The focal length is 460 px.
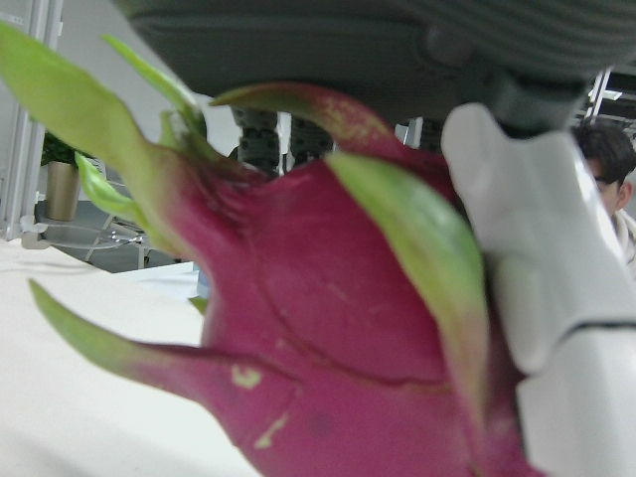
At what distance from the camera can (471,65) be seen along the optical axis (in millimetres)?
73

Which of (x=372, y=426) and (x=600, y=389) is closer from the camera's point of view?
(x=600, y=389)

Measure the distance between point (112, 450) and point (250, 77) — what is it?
0.277 m

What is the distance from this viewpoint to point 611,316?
6.7 centimetres

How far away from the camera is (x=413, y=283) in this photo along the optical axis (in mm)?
82

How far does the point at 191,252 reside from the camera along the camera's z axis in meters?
0.101

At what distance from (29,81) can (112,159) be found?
0.021 metres

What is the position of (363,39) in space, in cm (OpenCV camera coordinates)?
(0.7, -3.2, 7.5)

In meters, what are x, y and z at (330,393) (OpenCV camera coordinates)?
(0.002, 0.032, 0.094)

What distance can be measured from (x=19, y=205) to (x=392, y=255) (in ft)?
2.296

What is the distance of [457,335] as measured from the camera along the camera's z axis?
0.078 meters

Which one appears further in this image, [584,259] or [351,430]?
[351,430]

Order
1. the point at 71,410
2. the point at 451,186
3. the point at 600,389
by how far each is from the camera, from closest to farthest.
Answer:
the point at 600,389, the point at 451,186, the point at 71,410

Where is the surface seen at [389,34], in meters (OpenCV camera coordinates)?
(0.011, -0.032, 0.073)

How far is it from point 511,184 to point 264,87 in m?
0.050

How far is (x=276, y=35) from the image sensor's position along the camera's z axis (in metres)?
0.077

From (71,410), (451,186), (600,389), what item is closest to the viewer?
(600,389)

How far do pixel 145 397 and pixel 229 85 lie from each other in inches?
12.38

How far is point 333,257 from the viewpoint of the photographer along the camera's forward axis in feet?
0.294

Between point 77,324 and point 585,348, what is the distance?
115mm

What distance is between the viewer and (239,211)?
98mm

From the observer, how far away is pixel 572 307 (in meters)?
0.066
